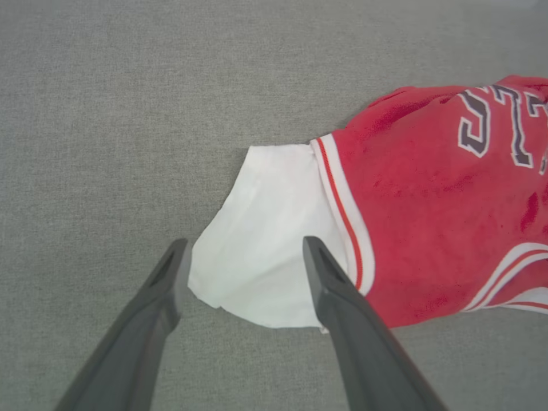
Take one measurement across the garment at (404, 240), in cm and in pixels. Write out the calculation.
True size ≈ 18.3 cm
Edge pixels: (401, 88), (407, 324)
Apparent size = √((407 − 401)² + (324 − 88)²) = 236 px
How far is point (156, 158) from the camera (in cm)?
21.1
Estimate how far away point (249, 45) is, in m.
0.260
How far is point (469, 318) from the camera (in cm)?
20.6
